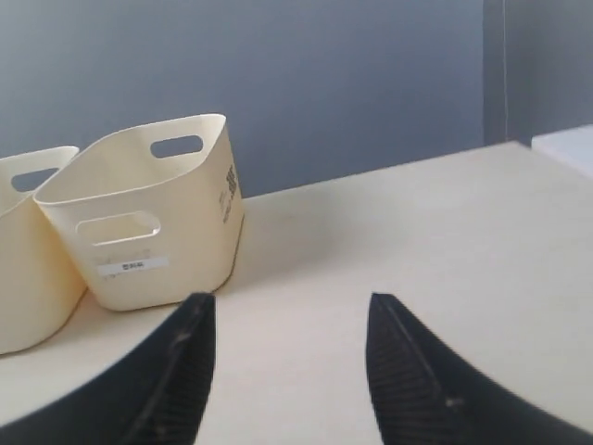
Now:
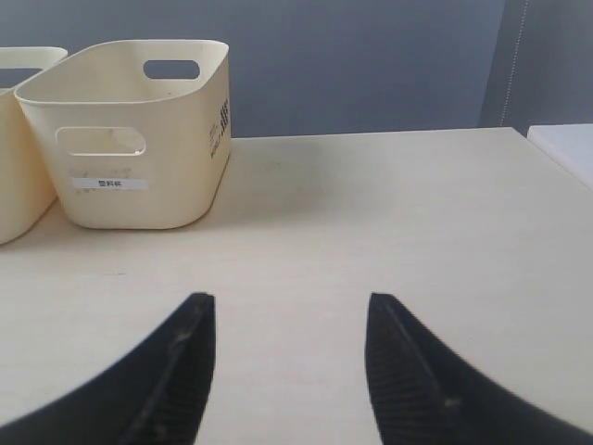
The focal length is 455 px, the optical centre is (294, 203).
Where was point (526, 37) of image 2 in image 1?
[510, 51]
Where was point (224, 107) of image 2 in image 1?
[230, 172]
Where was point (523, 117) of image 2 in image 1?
[523, 127]
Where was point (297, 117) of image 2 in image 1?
[304, 166]
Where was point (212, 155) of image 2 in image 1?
[225, 221]
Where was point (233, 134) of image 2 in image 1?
[243, 196]
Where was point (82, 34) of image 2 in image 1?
[92, 128]
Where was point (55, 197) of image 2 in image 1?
[85, 288]
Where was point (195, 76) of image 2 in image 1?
[200, 148]
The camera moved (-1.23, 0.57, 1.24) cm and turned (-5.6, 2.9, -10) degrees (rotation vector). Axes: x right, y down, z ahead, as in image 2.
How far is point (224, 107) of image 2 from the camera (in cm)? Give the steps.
Match in image 1: (230, 172)
Lens distortion: small
Without the rotation = (230, 172) rotated by (5.6, -2.9, 10) degrees = (216, 114)
Disparity in x = 216 - 224 = -8 px, too small to triangulate
Estimated depth ≈ 55.8 cm
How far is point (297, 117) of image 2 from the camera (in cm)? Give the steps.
Match in image 1: (304, 166)
Lens distortion: small
Without the rotation = (304, 166) rotated by (5.6, -2.9, 10) degrees = (291, 121)
Disparity in x = 291 - 297 = -6 px, too small to triangulate
Estimated depth ≈ 98.8 cm
